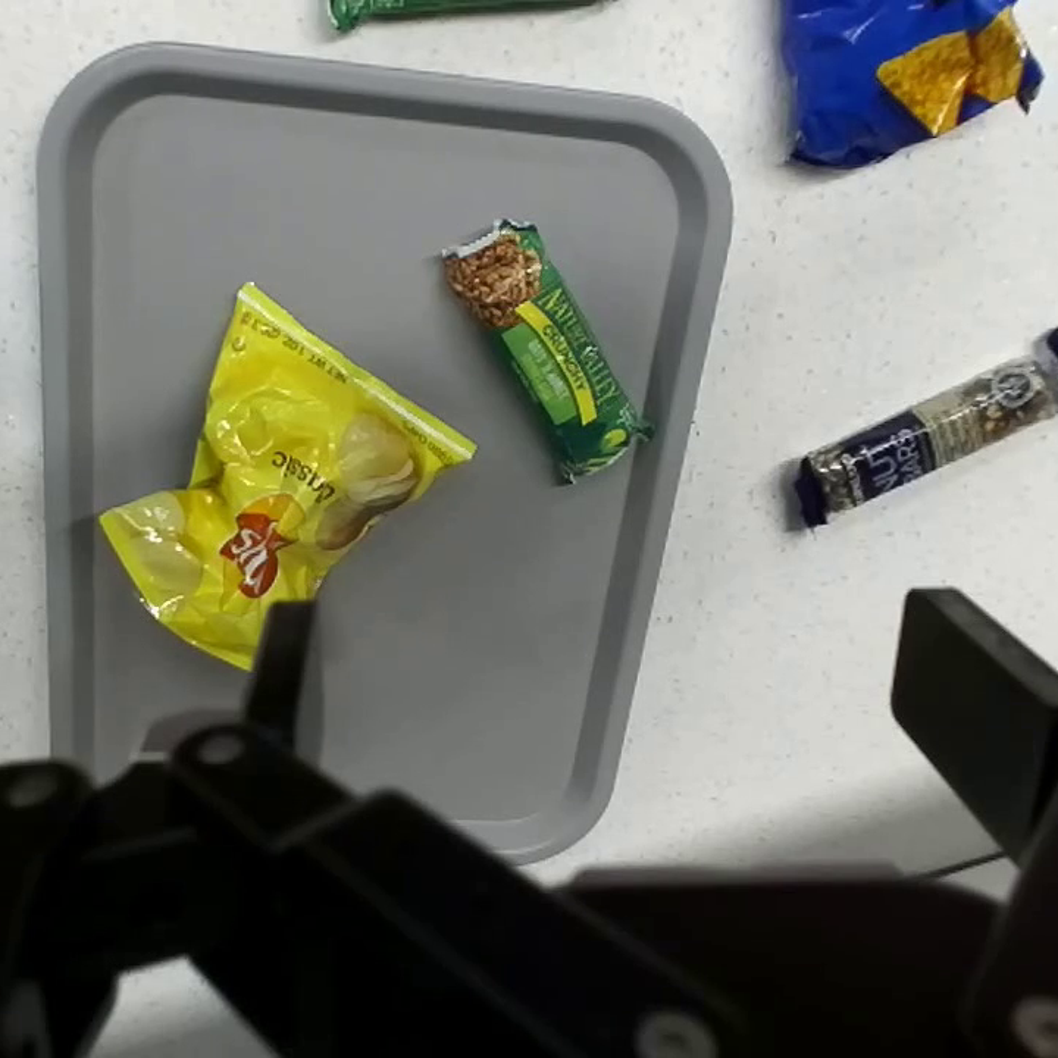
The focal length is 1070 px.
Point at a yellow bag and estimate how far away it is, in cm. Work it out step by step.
Location: (284, 469)
Endpoints: (169, 631), (359, 368)
Size in pixels = √((359 − 169)² + (631 − 368)²) = 324 px
True size ≈ 14.7 cm
Depth = focal length × true size / size in pixels = 1070 × 14.7 / 324 = 48.5 cm
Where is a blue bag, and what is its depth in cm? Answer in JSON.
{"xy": [869, 78], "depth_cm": 43.8}
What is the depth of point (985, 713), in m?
0.135
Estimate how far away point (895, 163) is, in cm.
49.9
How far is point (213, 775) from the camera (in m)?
0.107
